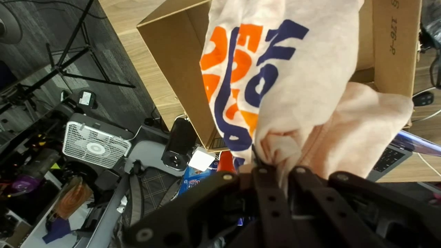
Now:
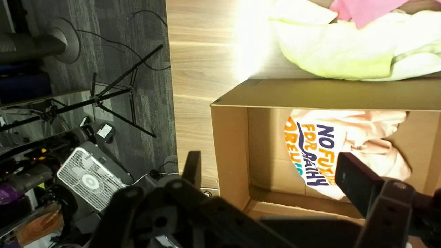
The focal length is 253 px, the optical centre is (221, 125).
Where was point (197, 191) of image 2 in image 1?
on the gripper
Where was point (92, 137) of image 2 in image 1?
[77, 108]
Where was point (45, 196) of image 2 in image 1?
[65, 174]
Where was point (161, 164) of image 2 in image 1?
[151, 110]
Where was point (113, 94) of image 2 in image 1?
[73, 59]
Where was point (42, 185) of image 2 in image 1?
[56, 166]
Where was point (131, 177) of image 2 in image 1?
[130, 132]
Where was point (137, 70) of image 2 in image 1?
[85, 25]
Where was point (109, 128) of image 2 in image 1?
[89, 94]
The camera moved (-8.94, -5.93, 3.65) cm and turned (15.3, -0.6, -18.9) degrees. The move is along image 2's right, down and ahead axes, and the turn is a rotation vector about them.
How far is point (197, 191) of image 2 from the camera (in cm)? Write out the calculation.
Match in image 1: it moves with the camera, so can't triangulate
Depth by eye ≈ 11.3 cm
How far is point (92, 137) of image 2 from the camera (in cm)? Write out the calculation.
Match in image 1: (77, 108)
Lens distortion: small
Without the rotation = (77, 108) rotated by (-15.3, 0.6, 18.9) degrees = (84, 130)
Parallax in x = 84 - 92 = -8 px, too small to triangulate
Depth by eye ≈ 207.0 cm
